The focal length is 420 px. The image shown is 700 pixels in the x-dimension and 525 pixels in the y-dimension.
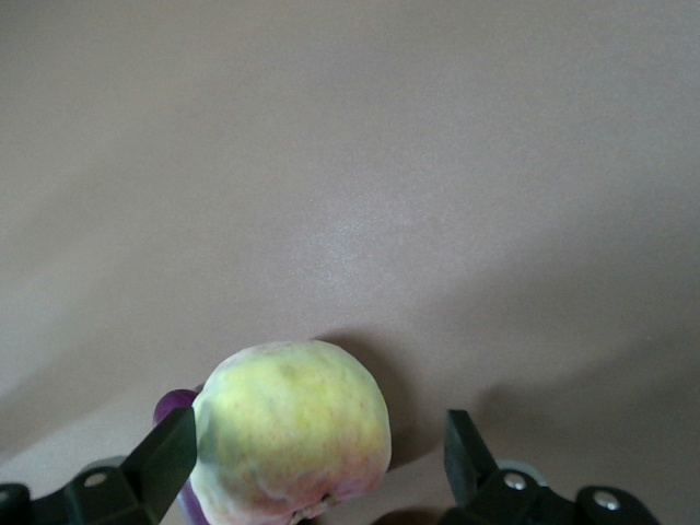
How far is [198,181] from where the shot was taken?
238mm

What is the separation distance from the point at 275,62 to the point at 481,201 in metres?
0.131

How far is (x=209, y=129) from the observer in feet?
0.774

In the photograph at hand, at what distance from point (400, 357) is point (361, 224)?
0.066 m

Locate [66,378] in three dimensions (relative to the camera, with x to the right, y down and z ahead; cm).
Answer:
(-18.5, 7.4, 27.0)

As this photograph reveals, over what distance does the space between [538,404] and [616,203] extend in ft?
0.291

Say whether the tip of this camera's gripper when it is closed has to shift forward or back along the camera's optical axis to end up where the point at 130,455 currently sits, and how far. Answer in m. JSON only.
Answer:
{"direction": "back", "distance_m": 0.047}

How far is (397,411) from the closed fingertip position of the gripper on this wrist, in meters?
0.048

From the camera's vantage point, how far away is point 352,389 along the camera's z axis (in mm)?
161

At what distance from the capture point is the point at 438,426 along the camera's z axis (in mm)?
192

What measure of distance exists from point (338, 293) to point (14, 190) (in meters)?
0.246

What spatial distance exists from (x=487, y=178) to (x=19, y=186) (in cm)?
30.4

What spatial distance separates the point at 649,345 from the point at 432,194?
107 mm

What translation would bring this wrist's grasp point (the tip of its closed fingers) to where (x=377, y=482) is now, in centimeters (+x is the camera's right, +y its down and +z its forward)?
(2.1, 2.9, 0.6)

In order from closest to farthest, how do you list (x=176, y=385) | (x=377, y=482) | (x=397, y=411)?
(x=377, y=482) → (x=397, y=411) → (x=176, y=385)

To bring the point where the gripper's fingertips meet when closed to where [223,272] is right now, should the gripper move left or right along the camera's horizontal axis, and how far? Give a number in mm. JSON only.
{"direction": "left", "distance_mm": 60}

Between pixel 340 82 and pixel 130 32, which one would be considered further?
pixel 130 32

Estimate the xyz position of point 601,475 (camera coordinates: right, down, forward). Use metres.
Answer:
(0.101, 0.086, 0.170)

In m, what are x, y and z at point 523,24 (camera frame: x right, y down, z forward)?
(0.074, -0.105, 0.183)

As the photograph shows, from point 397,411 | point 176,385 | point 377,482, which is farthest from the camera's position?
point 176,385

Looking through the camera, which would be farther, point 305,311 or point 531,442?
point 305,311

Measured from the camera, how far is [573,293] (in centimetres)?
17.5

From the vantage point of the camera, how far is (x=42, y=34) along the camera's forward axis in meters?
0.280

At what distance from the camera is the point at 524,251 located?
0.181m

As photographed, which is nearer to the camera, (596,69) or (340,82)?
(596,69)

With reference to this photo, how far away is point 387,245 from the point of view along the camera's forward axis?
0.659 feet

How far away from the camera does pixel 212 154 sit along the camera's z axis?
235 mm
